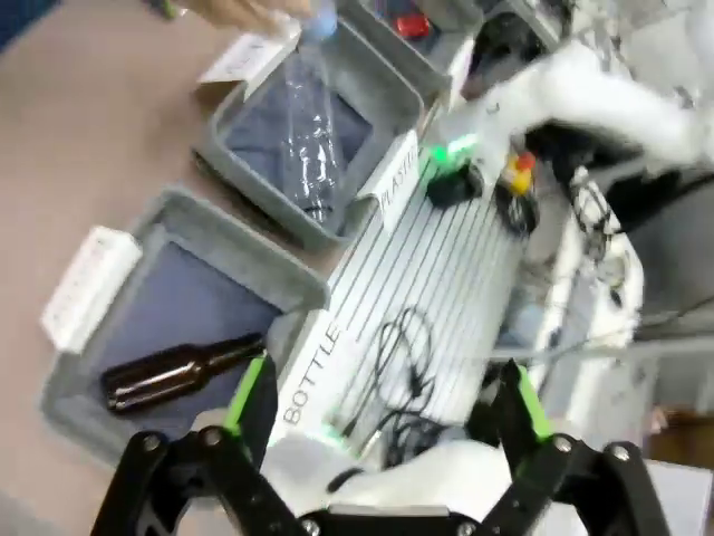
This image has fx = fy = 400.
The point at [12, 185] is at a depth of 35.1 centimeters.
Depth comparison of the point at [652, 520] and the point at [432, 61]: the farther is the point at [432, 61].
From the camera's viewpoint, the closer of the point at [440, 437] and the point at [650, 498] is the point at [650, 498].
The distance from the camera to the point at [279, 131] is 54.3 centimeters.
